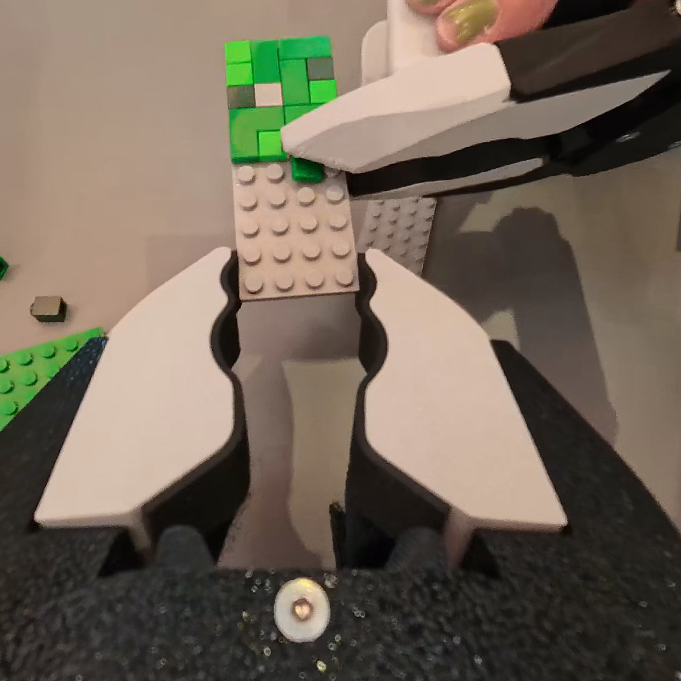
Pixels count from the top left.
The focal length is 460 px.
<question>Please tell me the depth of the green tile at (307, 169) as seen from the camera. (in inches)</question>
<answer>4.9 inches</answer>
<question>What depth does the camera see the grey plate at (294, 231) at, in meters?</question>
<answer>0.124 meters</answer>
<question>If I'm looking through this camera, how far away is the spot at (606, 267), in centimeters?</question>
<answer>24.1 centimeters</answer>
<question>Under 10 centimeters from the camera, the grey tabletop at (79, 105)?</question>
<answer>no</answer>
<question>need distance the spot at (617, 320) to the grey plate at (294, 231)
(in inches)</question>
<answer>7.0 inches</answer>
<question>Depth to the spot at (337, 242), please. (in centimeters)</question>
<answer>12.4 centimeters</answer>
